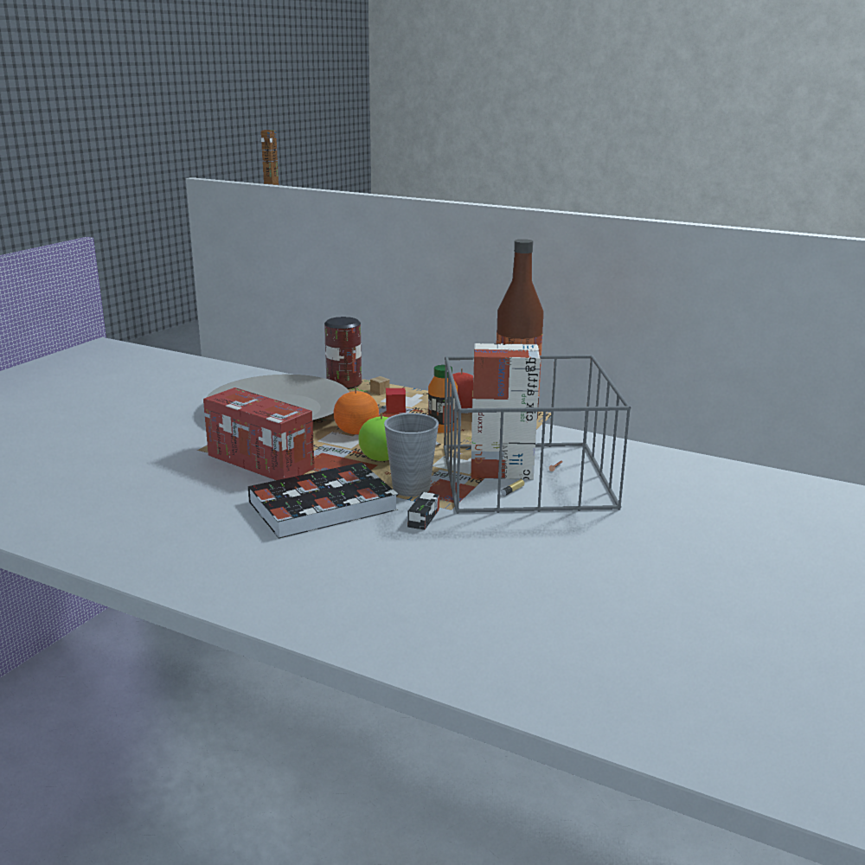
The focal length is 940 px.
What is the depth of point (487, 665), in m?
0.969
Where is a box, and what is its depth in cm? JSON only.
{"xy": [423, 510], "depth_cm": 123.4}
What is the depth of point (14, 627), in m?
1.961
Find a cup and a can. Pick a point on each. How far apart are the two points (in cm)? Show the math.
Cup: at (411, 451), depth ~ 129.2 cm
Can: at (343, 351), depth ~ 170.1 cm
Gap in the image plane ~ 21.7 cm
Depth gap = 170.1 - 129.2 = 40.9 cm
Straight-line distance = sqrt(gap in the image plane**2 + depth gap**2) = sqrt(21.7**2 + 40.9**2) = 46.3 cm
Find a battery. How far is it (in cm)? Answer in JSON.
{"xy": [512, 487], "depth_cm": 133.7}
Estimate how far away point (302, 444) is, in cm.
137.3
